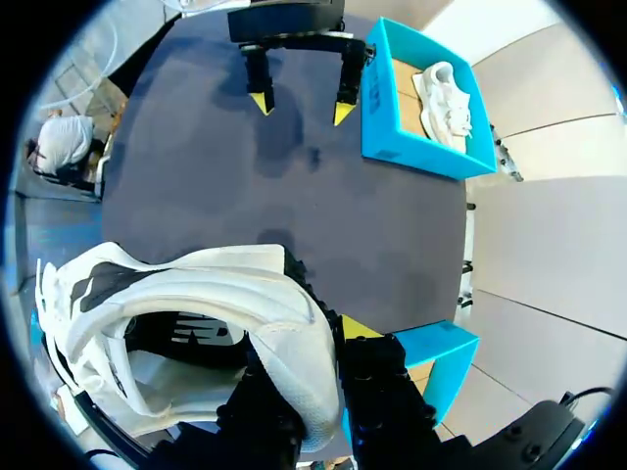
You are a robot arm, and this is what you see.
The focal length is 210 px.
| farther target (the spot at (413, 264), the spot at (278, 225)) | spot at (413, 264) |
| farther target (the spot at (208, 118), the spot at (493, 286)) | spot at (493, 286) |
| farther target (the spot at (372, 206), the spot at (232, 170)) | spot at (372, 206) |
